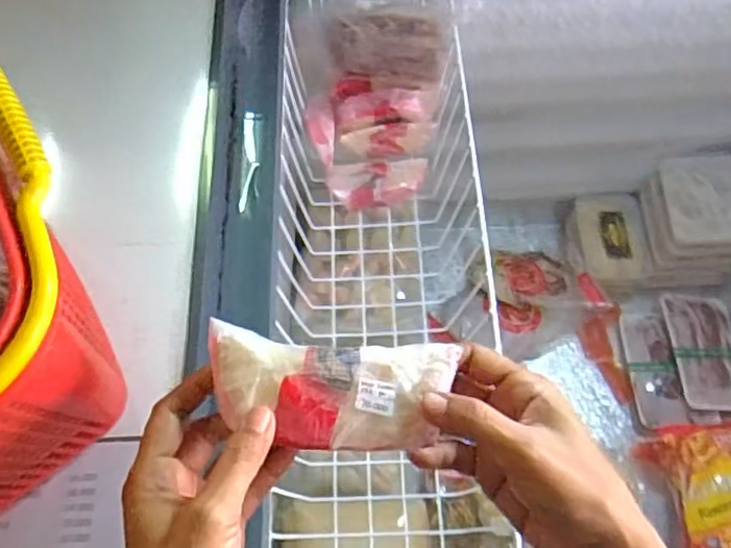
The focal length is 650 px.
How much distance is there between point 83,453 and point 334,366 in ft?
0.75

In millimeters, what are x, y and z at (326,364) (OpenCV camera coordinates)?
(-20, 47, 341)

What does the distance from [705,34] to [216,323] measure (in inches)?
32.30

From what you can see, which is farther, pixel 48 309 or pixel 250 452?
pixel 250 452

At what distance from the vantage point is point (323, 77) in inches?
33.57

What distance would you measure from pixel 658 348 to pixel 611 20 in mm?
684

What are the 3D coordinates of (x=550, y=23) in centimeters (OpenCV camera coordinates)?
(23.9, -32.6, 83.4)

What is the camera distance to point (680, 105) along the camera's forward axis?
3.447 feet

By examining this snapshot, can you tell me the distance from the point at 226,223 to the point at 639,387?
94.9 cm

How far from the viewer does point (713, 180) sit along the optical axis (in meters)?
1.14

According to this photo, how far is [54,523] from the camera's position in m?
0.44

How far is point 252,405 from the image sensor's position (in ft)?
1.09

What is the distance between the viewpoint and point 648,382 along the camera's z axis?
1.24 metres

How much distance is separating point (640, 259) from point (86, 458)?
41.97 inches

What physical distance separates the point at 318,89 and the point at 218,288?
0.40 metres

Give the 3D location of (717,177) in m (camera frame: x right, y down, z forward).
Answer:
(0.616, -0.169, 1.139)

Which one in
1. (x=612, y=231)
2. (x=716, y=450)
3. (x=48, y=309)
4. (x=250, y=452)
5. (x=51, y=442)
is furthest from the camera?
(x=612, y=231)

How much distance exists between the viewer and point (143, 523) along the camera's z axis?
30.2 centimetres

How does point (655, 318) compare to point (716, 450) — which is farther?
point (655, 318)

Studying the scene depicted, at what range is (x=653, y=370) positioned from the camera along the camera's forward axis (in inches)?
48.87

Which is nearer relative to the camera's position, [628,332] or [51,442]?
[51,442]

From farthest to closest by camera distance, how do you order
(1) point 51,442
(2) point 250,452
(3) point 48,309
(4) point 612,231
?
(4) point 612,231 > (1) point 51,442 > (2) point 250,452 > (3) point 48,309

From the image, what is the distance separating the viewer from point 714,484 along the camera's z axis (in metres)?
1.07
